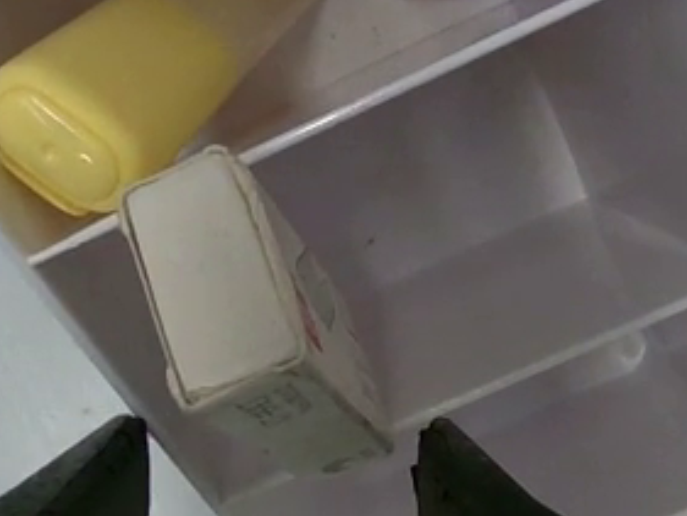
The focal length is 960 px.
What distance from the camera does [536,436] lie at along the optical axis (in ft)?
0.765

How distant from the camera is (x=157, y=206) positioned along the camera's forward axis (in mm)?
112

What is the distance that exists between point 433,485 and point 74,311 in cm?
5.4

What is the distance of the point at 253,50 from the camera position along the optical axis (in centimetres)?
16.7

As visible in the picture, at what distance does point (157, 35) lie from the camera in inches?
5.62

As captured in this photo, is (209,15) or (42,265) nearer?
(42,265)

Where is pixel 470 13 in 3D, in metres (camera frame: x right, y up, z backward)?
(0.029, 0.056, -0.225)

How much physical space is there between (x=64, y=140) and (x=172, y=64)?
26 millimetres

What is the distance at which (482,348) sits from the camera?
0.164m

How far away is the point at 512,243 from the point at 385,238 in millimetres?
32

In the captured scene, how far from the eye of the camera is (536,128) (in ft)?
0.761

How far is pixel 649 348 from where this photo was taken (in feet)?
0.782

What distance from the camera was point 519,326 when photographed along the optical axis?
16.6cm

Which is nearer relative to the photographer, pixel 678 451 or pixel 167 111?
pixel 167 111

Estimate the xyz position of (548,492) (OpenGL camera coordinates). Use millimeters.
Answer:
(44, -50, -203)

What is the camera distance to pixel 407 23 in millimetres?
227

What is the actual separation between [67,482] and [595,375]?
16.7cm

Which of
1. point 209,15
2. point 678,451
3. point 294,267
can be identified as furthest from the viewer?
point 678,451

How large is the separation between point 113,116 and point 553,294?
8.7cm

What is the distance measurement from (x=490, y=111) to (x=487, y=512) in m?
0.146

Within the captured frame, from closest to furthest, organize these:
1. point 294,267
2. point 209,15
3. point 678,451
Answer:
point 294,267, point 209,15, point 678,451

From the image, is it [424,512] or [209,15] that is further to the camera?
[209,15]

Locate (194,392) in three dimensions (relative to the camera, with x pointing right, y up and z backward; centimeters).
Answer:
(-1.7, -1.5, -10.6)
